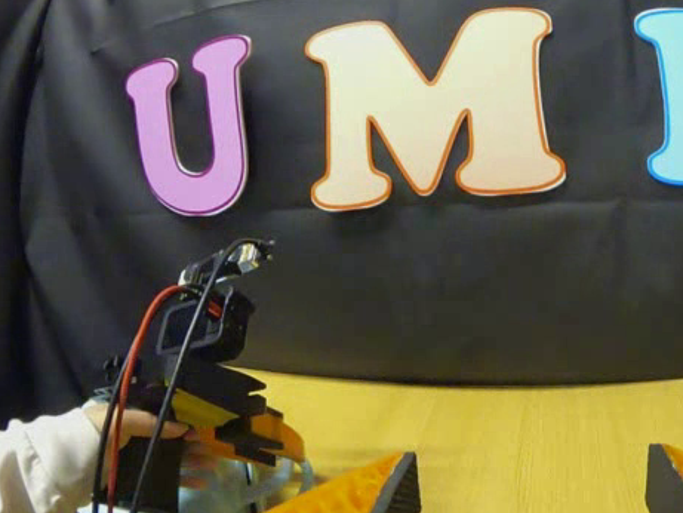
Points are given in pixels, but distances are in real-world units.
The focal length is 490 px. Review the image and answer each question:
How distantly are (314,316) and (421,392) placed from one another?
0.227 meters

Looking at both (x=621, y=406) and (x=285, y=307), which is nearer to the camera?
(x=621, y=406)

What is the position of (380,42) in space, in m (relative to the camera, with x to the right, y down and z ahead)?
(0.033, -0.368, 0.660)

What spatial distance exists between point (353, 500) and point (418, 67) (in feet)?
2.197

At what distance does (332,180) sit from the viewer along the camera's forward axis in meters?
0.711

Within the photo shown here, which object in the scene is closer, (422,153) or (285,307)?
(422,153)

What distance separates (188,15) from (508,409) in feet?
3.204

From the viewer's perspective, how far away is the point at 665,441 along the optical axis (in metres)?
0.463

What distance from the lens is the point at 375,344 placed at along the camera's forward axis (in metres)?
0.771

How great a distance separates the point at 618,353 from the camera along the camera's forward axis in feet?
2.022

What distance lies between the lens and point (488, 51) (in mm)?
604

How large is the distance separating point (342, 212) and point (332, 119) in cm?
16.2

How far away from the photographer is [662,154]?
1.713 feet

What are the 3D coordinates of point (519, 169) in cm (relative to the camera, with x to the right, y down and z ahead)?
(24.1, -13.9, 60.7)

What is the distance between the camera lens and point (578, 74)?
0.560 meters

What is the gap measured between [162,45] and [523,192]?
0.758 m

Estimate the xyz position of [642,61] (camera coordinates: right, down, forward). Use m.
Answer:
(0.401, -0.330, 0.517)

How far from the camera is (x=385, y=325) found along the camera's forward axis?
750 mm

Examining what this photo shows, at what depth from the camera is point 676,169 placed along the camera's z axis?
1.698 ft

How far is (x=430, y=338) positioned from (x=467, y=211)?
240 mm
